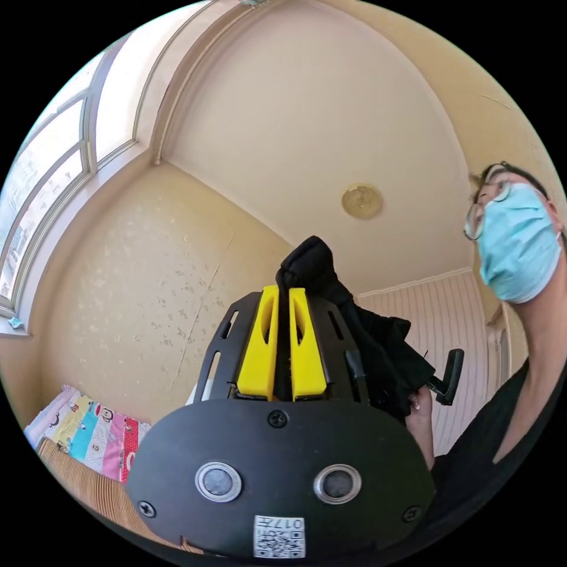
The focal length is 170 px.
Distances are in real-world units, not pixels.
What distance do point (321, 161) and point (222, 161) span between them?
4.139 feet

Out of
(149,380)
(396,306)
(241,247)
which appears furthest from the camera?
(396,306)

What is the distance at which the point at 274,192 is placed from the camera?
2032 mm

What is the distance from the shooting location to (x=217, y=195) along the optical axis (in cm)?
204.5

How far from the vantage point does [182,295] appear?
1523 millimetres

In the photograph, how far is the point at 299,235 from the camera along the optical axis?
265.4cm

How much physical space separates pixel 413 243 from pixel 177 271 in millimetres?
3268

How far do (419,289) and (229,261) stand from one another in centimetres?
345.4

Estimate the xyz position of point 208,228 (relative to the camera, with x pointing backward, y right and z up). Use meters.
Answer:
(-1.865, -0.975, 0.747)

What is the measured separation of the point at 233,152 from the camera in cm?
157.5

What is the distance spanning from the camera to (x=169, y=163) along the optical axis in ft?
5.362

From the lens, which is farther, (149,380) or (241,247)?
(241,247)

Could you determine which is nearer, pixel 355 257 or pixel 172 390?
pixel 172 390

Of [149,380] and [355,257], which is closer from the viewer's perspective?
[149,380]

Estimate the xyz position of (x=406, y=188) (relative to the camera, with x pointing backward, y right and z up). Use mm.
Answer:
(-1482, 1456, 1222)

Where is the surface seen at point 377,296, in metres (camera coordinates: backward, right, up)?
(-3.467, 2.075, -0.168)

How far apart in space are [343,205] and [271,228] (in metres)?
1.180

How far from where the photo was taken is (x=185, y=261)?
5.288 ft

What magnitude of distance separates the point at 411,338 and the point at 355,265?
1.705 meters

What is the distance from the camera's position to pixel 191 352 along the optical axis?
4.760 feet

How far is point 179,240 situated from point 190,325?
0.952 metres

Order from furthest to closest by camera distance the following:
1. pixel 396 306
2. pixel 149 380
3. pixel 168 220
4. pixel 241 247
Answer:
pixel 396 306 > pixel 241 247 > pixel 168 220 > pixel 149 380

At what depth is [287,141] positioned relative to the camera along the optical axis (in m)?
1.392
